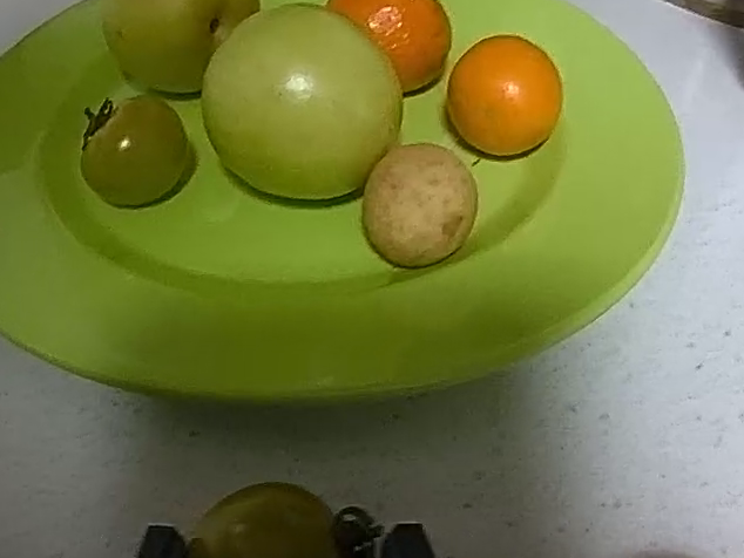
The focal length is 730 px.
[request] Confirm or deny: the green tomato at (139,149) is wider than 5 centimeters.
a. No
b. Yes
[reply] a.
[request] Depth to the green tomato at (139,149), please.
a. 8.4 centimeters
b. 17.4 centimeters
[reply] b.
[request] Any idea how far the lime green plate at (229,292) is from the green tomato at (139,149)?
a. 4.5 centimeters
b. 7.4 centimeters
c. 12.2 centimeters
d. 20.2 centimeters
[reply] a.
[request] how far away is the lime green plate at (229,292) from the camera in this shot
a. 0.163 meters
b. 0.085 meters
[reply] a.
